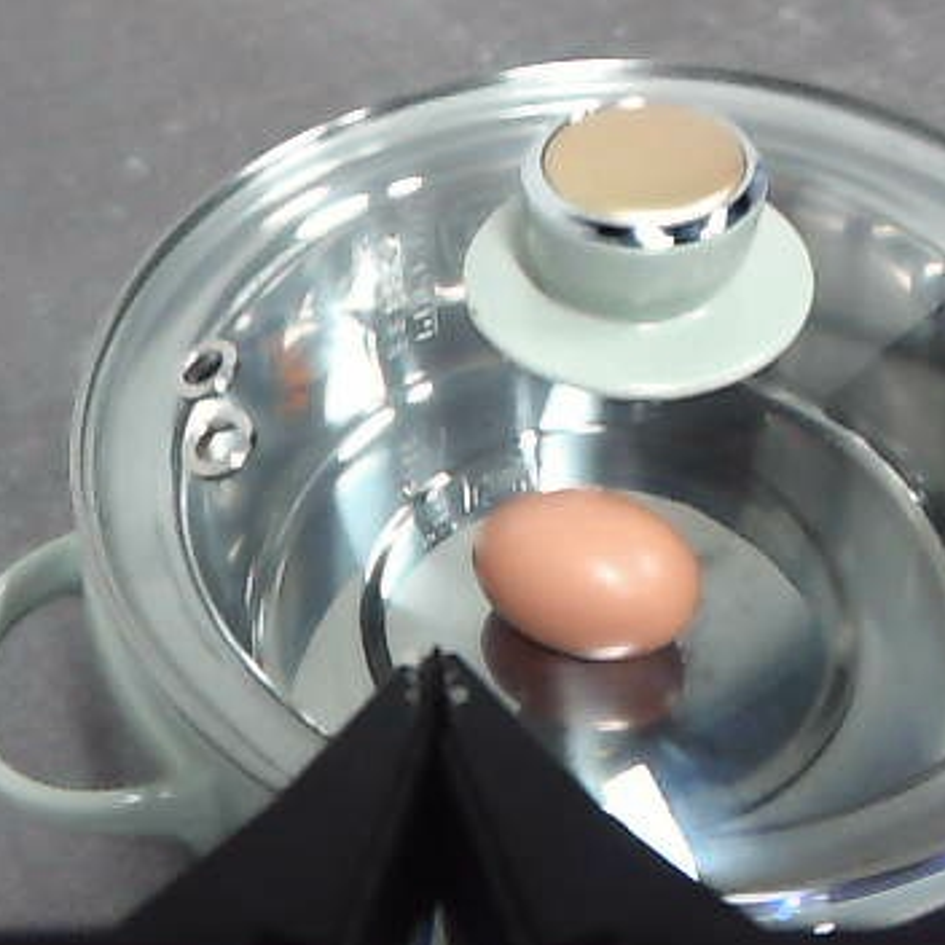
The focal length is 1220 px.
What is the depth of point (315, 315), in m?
0.321
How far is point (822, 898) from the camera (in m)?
0.197
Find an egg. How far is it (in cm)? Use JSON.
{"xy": [589, 570], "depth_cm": 29.8}
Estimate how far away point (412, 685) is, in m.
0.120
